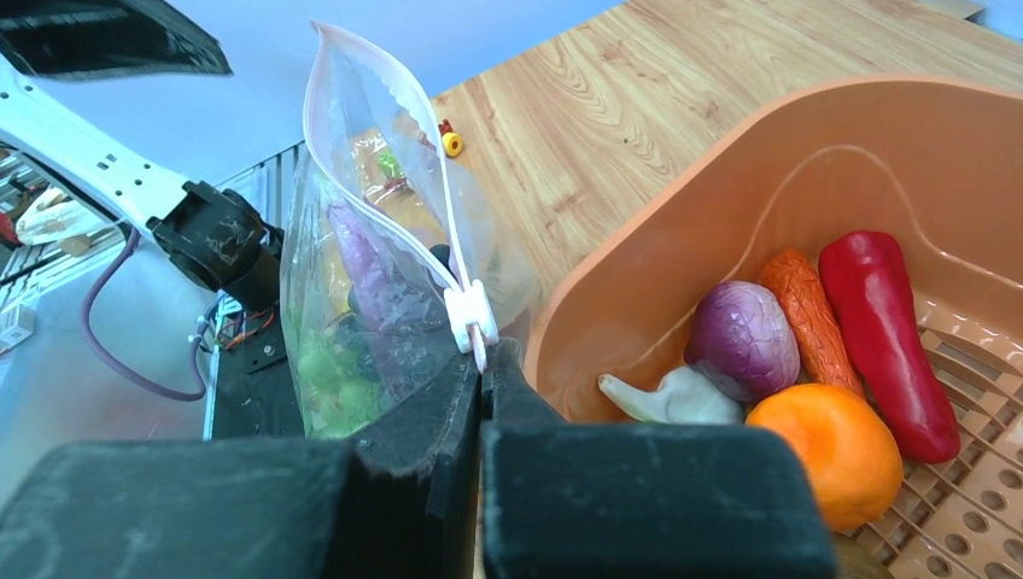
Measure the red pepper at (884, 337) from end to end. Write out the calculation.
Physical size ≈ 13.7 cm
Endpoints: (850, 233), (925, 462)
Size in pixels = √((925 - 850)² + (462 - 233)²) = 241 px
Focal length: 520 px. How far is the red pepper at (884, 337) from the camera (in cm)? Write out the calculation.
Distance from the camera = focal length · physical size / size in pixels = 520 · 13.7 / 241 = 29.6 cm
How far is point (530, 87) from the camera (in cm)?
67.9
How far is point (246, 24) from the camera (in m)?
0.666
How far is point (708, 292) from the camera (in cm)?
32.4
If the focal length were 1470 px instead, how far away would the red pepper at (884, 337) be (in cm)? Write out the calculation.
Distance from the camera = focal length · physical size / size in pixels = 1470 · 13.7 / 241 = 83.6 cm
